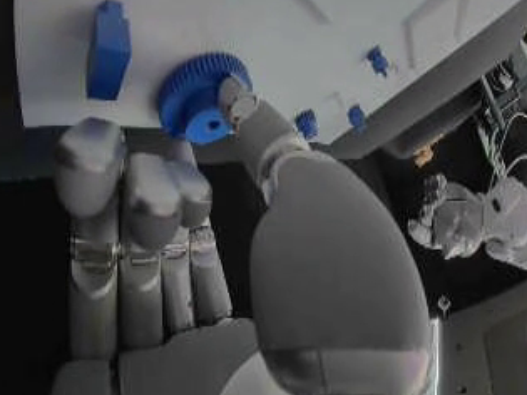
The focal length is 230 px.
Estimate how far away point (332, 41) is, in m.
0.133
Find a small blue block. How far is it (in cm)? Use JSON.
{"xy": [106, 49], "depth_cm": 5.8}
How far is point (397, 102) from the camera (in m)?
0.321
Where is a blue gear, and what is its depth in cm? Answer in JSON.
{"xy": [191, 99], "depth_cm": 12.0}
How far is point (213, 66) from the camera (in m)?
0.110
